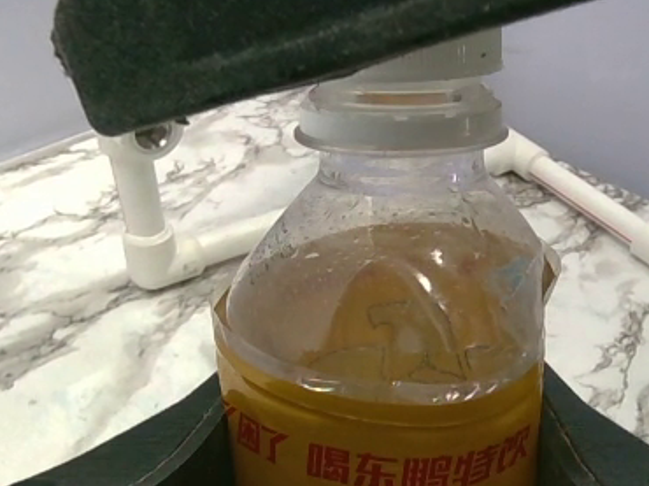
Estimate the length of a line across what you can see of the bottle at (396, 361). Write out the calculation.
Physical size ≈ 4.8 cm
Opposite edges: (218, 361), (541, 361)
Size in pixels = 541 - 218 = 323 px
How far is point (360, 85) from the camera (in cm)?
9.3
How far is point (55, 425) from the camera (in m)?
0.398
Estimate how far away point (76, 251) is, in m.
0.519
